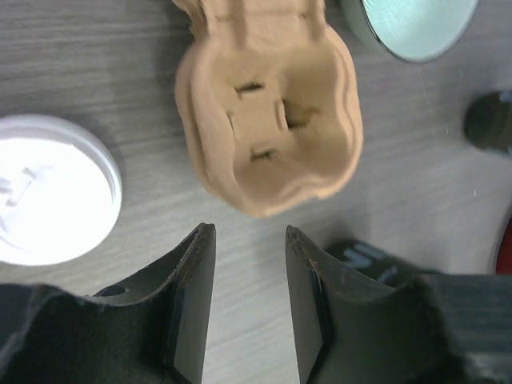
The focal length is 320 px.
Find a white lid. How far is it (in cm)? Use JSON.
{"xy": [59, 175], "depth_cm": 17.4}
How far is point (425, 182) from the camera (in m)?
0.34
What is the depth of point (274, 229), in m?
0.28
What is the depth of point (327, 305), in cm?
6.6
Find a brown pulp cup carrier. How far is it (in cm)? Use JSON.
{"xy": [267, 99], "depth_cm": 21.1}
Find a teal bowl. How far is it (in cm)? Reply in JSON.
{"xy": [417, 30], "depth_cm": 23.3}
